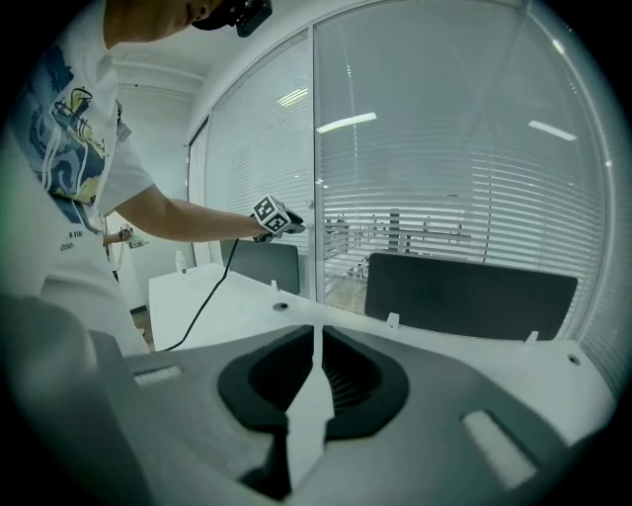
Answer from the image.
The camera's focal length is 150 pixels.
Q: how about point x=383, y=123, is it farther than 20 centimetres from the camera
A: yes
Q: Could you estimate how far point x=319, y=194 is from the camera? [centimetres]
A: 56.4 centimetres
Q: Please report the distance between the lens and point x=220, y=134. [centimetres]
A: 93.3 centimetres
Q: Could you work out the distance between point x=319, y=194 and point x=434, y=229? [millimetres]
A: 419 millimetres
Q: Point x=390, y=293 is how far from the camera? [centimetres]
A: 44.7 centimetres
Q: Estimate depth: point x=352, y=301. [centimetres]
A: 55.5 centimetres
